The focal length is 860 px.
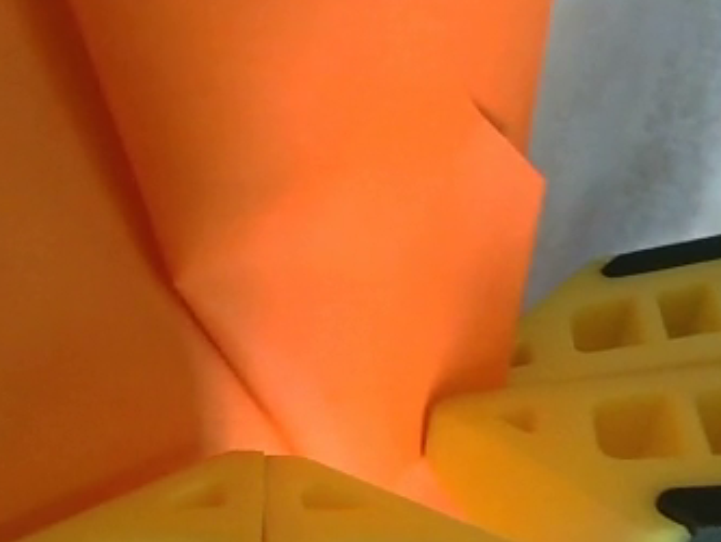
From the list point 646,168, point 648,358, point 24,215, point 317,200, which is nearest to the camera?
point 24,215

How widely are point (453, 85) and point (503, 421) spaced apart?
0.042m

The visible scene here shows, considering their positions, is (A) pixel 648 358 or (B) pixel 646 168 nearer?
(A) pixel 648 358

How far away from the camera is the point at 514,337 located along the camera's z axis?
0.128m

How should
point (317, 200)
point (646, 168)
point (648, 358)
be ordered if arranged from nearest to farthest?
point (317, 200) < point (648, 358) < point (646, 168)

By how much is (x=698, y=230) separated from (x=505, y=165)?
112mm

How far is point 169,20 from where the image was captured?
71 mm

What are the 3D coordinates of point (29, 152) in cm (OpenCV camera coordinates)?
(-2.7, -0.9, 6.6)

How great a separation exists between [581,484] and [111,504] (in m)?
0.050

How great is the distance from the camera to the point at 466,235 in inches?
4.54

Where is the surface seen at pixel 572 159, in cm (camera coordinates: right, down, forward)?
(3.5, -1.9, 14.6)

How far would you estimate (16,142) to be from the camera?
64 millimetres

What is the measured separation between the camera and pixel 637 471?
0.098m

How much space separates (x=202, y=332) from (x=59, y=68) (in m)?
0.033

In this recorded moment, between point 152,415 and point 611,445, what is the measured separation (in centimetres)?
5.5

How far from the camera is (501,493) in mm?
107

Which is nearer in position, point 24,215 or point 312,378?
point 24,215

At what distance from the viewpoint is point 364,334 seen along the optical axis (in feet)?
0.346

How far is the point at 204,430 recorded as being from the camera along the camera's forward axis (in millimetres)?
93

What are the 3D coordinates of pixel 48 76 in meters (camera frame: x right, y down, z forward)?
(-0.025, -0.015, 0.065)

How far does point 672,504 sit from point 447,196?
42mm

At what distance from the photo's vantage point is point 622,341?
0.410ft

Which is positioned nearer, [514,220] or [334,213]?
[334,213]
